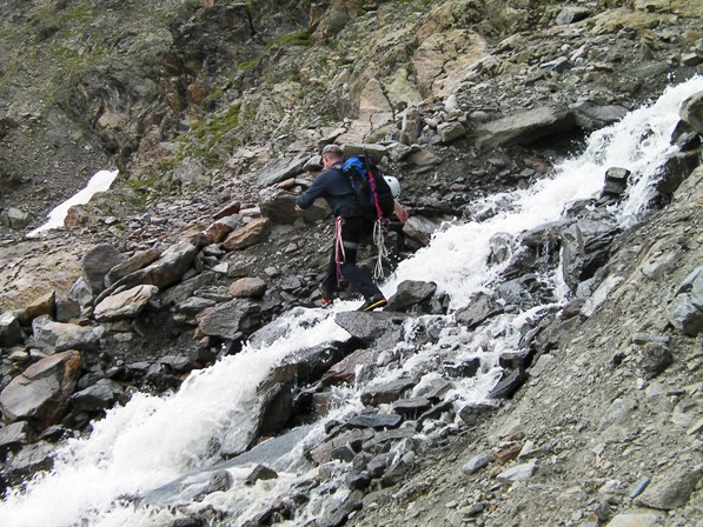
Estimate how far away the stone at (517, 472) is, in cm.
394.8
